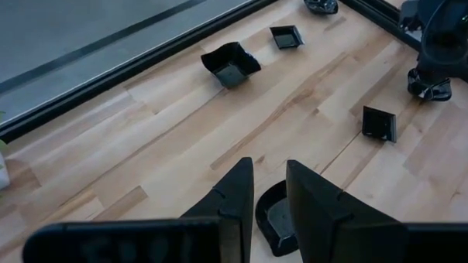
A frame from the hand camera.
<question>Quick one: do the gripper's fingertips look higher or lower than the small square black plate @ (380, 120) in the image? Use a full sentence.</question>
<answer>In the image, the gripper's fingertips appear lower than the small square black plate @ (380, 120).</answer>
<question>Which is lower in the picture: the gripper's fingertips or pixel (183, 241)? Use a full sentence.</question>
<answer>Pixel (183, 241) is lower in the picture.</answer>
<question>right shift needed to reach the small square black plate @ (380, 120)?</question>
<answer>Yes</answer>
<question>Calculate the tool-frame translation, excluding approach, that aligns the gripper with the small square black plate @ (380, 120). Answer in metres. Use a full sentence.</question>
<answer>To center the small square black plate @ (380, 120) on the tool axis, the gripper moves 0.226 metres right and 0.090 metres down.</answer>
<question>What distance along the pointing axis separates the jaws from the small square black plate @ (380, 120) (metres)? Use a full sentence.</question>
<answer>The forward distance from the fingertips along the approach axis to the small square black plate @ (380, 120) is 0.337 metres.</answer>
